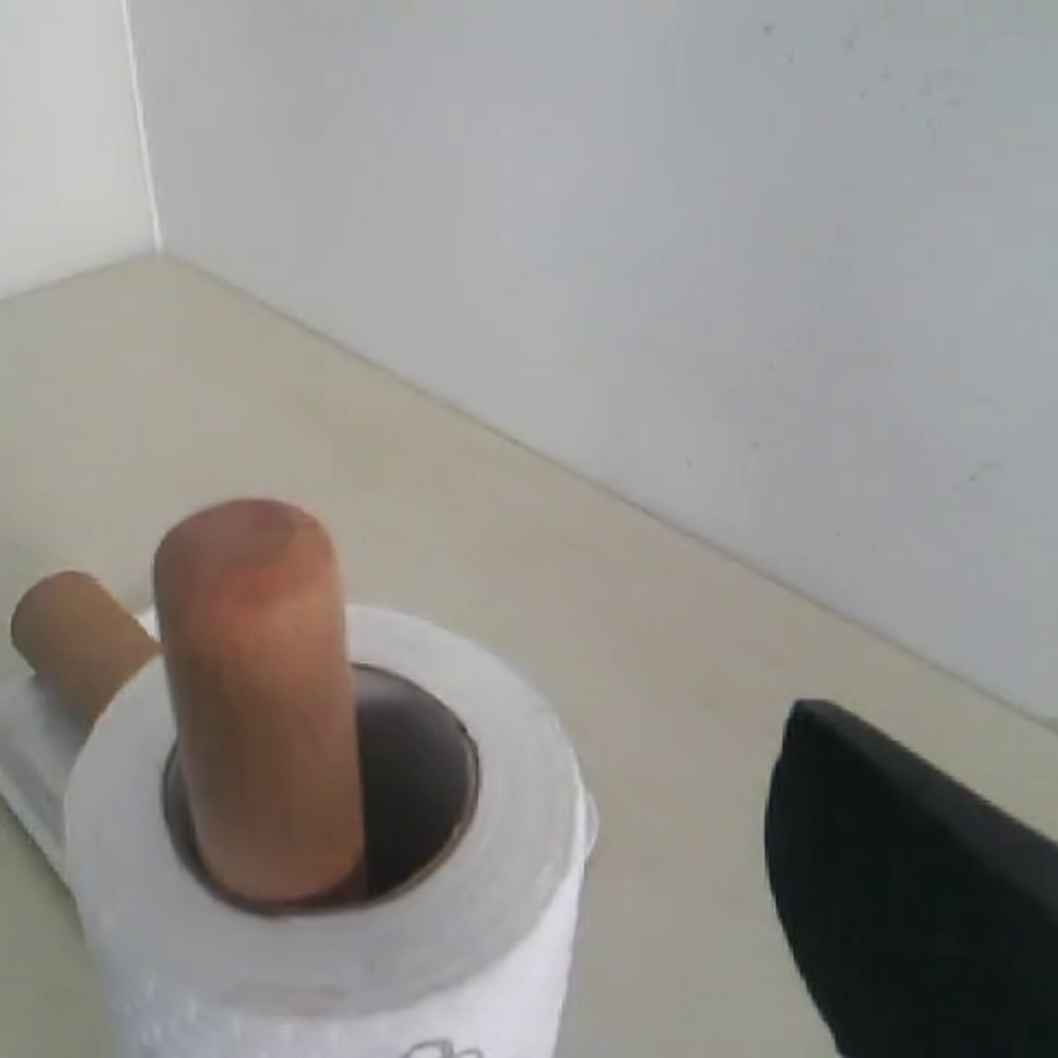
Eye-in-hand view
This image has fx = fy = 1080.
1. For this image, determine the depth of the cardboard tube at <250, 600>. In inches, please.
about 5 inches
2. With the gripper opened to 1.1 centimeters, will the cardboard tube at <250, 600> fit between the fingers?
no
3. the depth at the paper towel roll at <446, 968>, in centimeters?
about 14 centimeters
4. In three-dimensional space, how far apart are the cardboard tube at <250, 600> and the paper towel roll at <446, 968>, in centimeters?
about 6 centimeters
